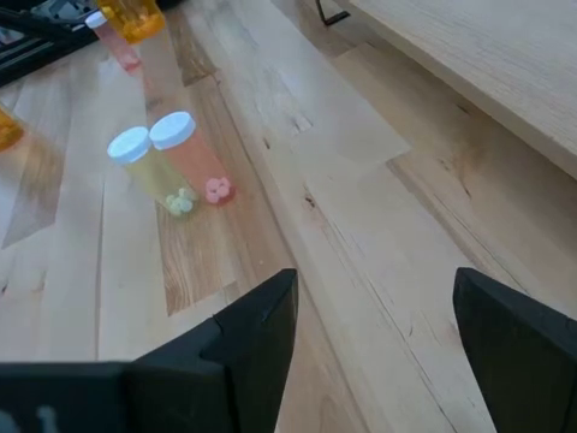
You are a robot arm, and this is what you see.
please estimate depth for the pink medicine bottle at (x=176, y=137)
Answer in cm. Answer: 22.3 centimetres
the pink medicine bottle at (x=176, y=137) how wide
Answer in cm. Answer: 2.2 centimetres
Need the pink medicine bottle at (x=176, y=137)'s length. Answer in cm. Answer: 6.3 centimetres
